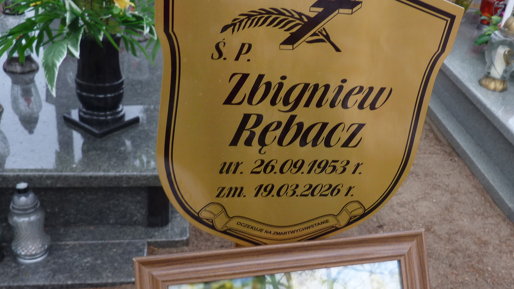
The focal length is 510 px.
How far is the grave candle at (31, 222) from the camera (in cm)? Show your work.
Endpoints: (23, 182), (33, 263)
Real size ≈ 20.9 cm
Size in pixels = √((33 − 23)² + (263 − 182)²) = 82 px
Distance from the camera = focal length × real size ÷ size in pixels = 510 × 20.9 ÷ 82 = 130.0 cm
